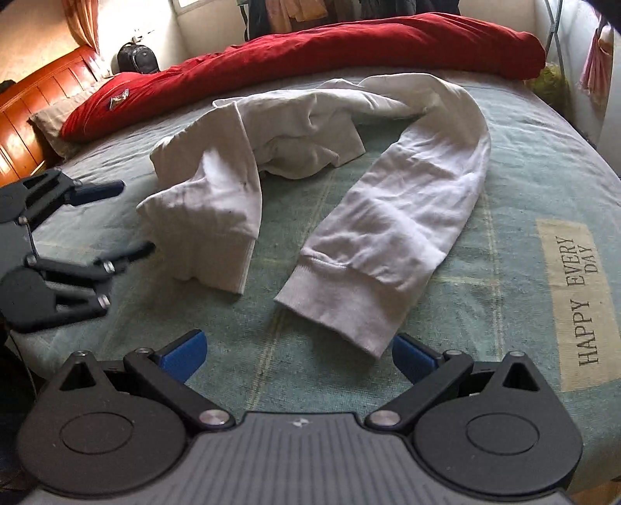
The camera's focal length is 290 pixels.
Q1. Depth of the green bed cover seen at column 523, row 186 from the viewer?
1) 23.3 cm
2) 12.8 cm
3) 76.8 cm
4) 42.3 cm
A1. 1

Q2. Camera-to-white long-sleeved sweatshirt seen at column 295, row 128 range?
1) 38.4 cm
2) 17.2 cm
3) 25.7 cm
A2. 3

Q3. Is point column 282, row 79 out past 50 cm from the camera?
1) No
2) Yes
A3. 2

Q4. What's the distance between the green bed cover seen at column 523, row 186 and the long red duvet seen at column 349, row 50?
1) 144.4 cm
2) 56.0 cm
3) 89.9 cm
A4. 2

